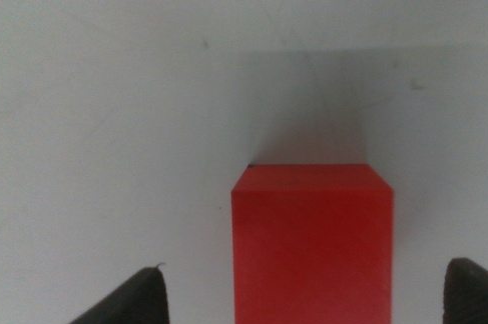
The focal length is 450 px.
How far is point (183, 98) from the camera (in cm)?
17.6
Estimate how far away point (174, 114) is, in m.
0.177
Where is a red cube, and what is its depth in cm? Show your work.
Location: (312, 253)
Opposite edges: (232, 253), (392, 253)
Size in pixels = 392 - 232 = 160 px
Real size ~ 4.4 cm
Depth = focal length * real size / size in pixels = 450 * 4.4 / 160 = 12.4 cm
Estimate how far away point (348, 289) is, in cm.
12.7
